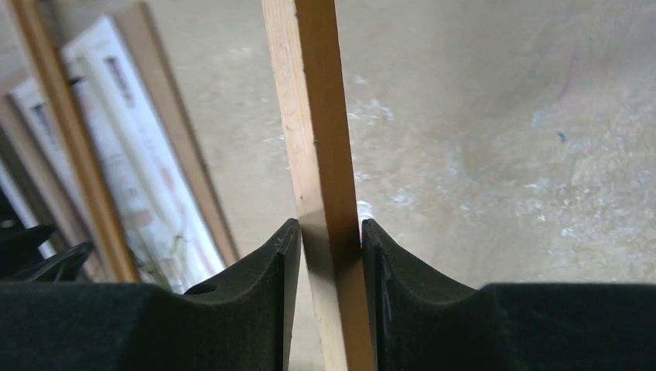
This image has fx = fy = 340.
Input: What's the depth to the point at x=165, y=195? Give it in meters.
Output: 0.320 meters.
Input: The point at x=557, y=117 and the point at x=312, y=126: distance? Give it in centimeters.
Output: 15.4 centimeters.
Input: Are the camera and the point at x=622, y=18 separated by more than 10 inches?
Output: Nope.
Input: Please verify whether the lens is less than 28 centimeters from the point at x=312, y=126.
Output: Yep.
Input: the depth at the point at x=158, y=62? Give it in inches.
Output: 10.8 inches.
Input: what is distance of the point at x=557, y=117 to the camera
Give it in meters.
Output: 0.189 meters.
